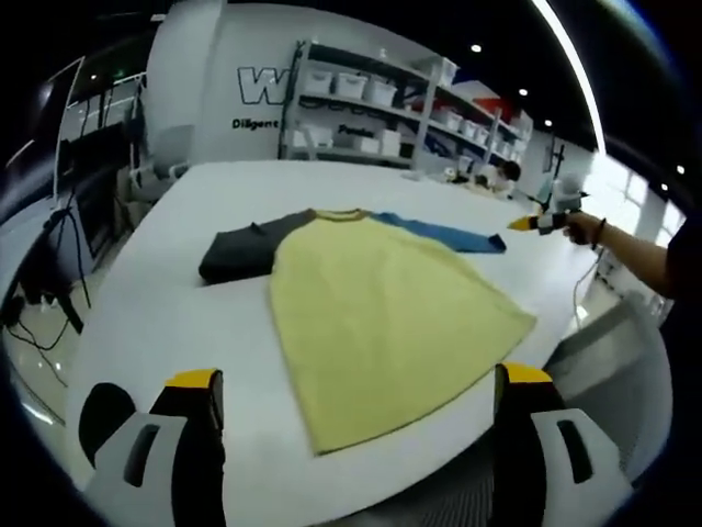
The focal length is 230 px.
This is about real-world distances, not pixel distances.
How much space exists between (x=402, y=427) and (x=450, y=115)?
11.011ft

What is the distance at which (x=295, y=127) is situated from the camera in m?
1.99

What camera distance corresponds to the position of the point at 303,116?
2.29 meters

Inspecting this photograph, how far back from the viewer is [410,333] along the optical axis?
0.827 feet

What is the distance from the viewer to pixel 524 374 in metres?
0.07

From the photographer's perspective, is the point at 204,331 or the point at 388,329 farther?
the point at 388,329

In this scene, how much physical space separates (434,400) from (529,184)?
5.71 meters

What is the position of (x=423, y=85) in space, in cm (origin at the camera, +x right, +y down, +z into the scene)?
(88.9, -231.3, 229.2)

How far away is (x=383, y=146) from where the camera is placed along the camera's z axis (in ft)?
7.92

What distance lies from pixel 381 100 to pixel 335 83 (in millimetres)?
518

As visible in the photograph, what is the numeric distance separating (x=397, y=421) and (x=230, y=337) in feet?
0.57

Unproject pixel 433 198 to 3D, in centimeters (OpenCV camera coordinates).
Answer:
(30.4, -25.2, 85.0)

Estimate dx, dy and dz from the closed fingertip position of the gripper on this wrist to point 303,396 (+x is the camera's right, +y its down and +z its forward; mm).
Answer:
(-41, 61, 44)

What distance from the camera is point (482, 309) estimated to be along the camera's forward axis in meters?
0.31

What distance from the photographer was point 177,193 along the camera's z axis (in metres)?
0.51

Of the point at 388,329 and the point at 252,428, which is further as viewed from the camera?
the point at 388,329

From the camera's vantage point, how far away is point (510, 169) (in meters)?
2.02

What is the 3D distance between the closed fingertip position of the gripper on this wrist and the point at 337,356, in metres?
0.10

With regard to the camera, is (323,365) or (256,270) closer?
(323,365)

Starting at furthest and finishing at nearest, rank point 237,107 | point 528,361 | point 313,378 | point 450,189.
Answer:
point 237,107 → point 450,189 → point 528,361 → point 313,378

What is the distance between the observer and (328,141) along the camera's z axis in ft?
7.46

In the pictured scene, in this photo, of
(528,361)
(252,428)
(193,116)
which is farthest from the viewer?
(193,116)

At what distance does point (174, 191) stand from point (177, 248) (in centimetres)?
38.2

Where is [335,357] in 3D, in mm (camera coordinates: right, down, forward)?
(-20, 90, 210)

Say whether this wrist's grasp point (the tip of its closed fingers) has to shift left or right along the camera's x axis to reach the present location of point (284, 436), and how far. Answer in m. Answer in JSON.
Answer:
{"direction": "left", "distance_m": 0.051}

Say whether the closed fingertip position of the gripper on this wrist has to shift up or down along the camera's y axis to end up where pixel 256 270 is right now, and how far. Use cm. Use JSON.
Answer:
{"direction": "up", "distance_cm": 4.0}

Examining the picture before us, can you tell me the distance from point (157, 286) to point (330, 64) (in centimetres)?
296.4
